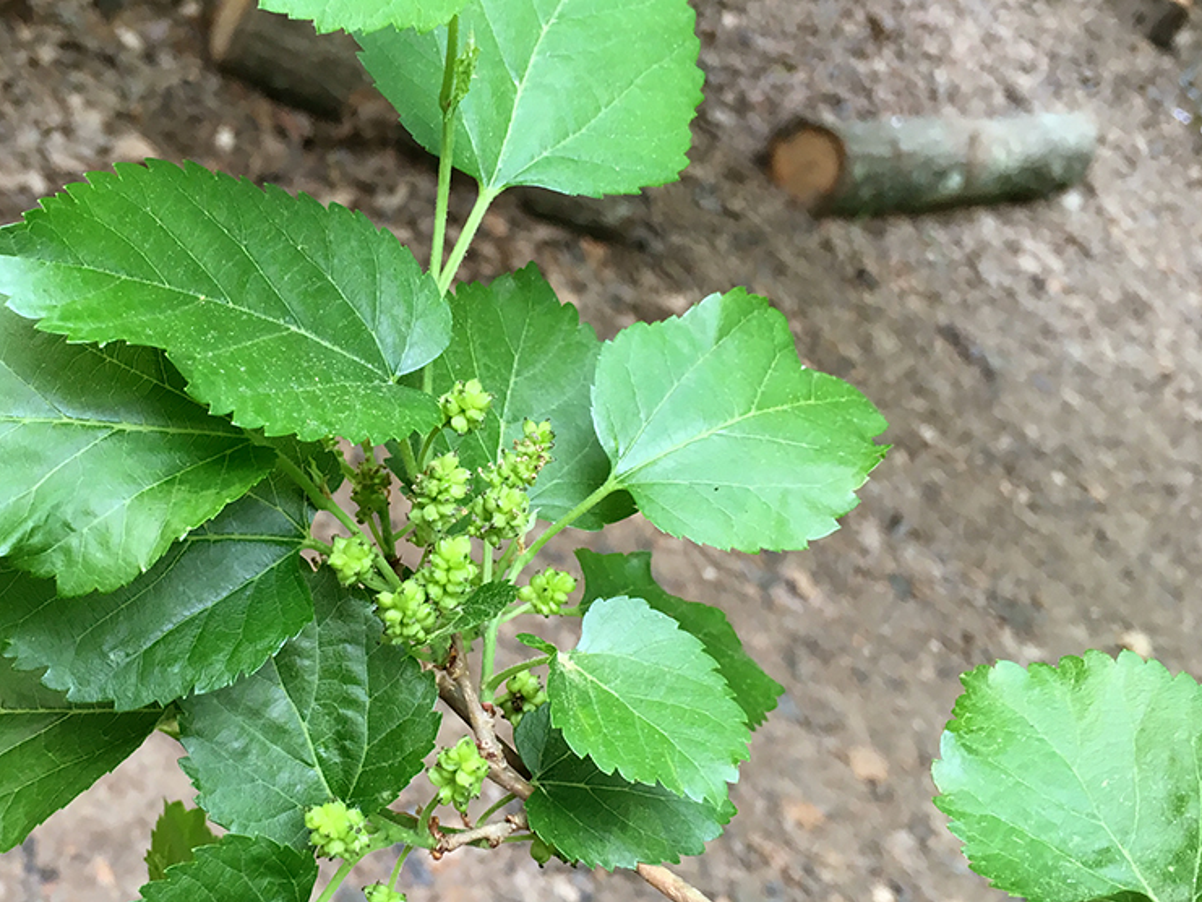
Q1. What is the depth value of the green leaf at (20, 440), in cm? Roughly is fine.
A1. Roughly 28cm.

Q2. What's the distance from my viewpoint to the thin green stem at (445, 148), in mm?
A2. 318mm or so.

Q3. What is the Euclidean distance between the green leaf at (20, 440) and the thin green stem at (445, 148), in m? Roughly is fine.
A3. I get 0.10m.

